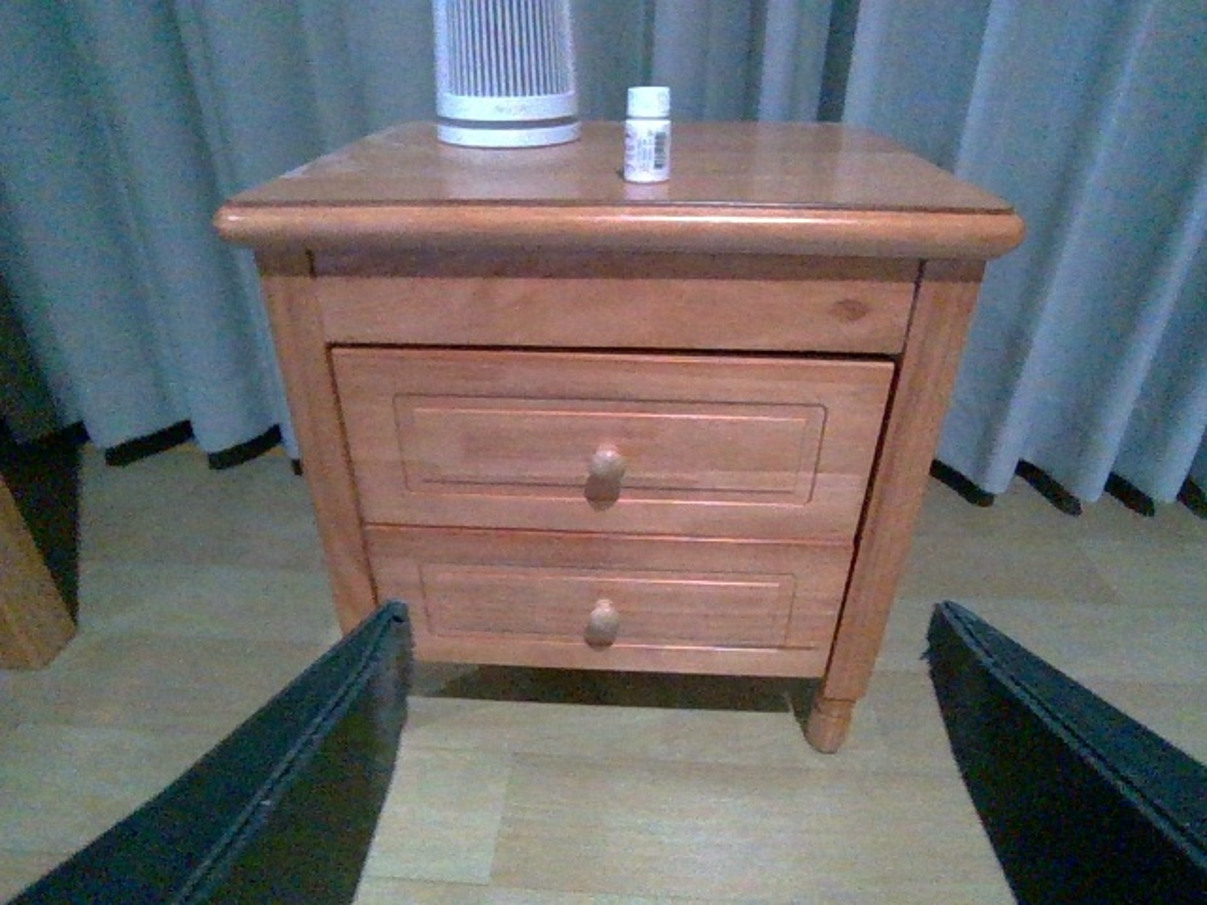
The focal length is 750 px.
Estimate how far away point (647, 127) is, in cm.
47.4
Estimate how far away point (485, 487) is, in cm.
55.9
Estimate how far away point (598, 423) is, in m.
0.524
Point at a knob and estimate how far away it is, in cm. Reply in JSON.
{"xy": [606, 621], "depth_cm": 61.5}
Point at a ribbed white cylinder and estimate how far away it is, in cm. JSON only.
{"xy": [504, 51], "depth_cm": 59.5}
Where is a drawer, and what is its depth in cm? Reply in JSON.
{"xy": [542, 442], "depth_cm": 53.6}
